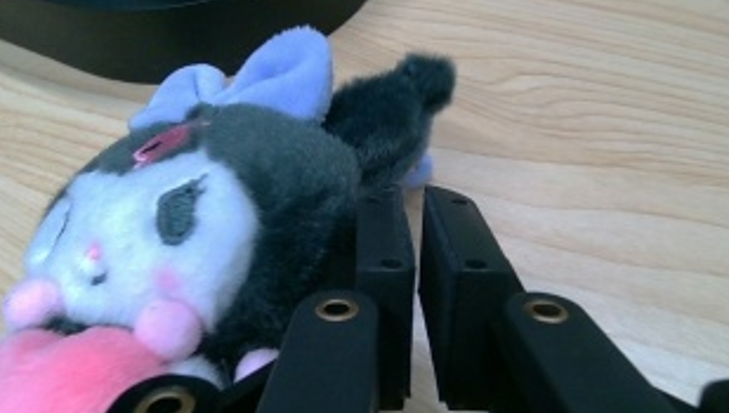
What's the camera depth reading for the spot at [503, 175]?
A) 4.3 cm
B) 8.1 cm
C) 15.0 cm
C
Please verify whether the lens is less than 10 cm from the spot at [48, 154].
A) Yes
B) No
B
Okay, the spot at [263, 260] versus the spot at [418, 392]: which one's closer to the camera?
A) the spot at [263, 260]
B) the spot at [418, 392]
A
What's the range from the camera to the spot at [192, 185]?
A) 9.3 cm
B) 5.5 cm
A
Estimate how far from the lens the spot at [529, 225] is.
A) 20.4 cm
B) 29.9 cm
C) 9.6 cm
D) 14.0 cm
D
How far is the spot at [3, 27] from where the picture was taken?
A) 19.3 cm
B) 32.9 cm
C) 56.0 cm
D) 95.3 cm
A
